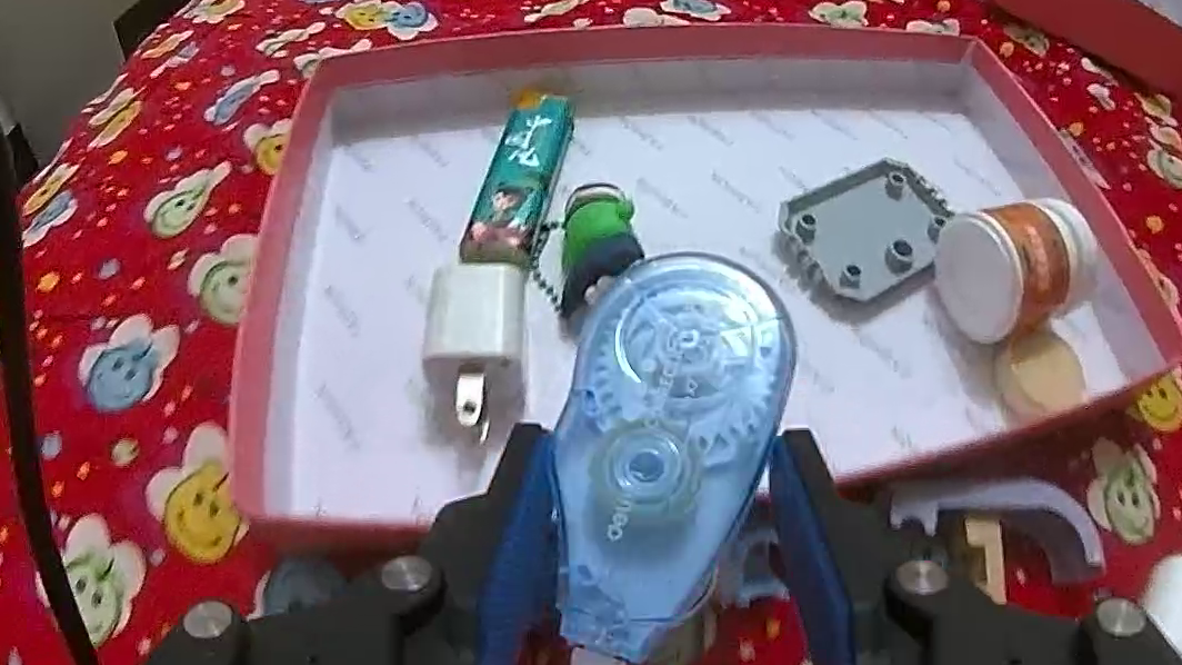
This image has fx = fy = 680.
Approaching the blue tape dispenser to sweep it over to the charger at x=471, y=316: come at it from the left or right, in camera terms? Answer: right
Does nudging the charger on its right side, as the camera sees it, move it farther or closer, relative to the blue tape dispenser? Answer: farther
